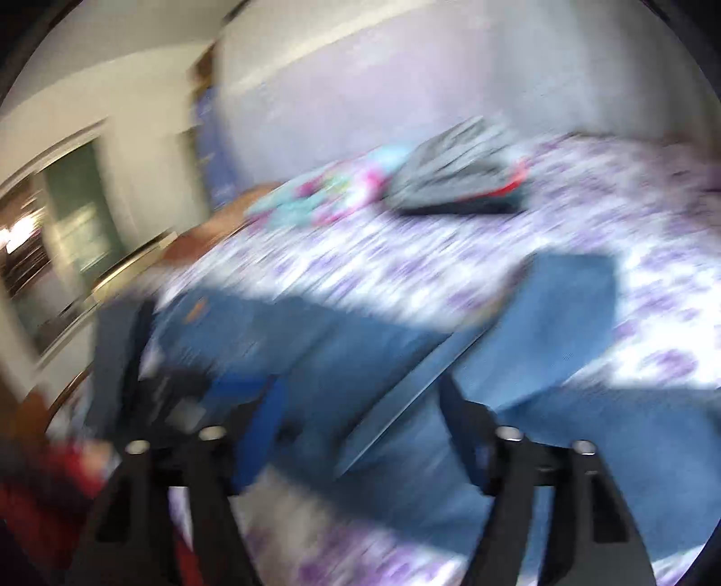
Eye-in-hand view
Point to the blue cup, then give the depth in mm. Blue cup not visible
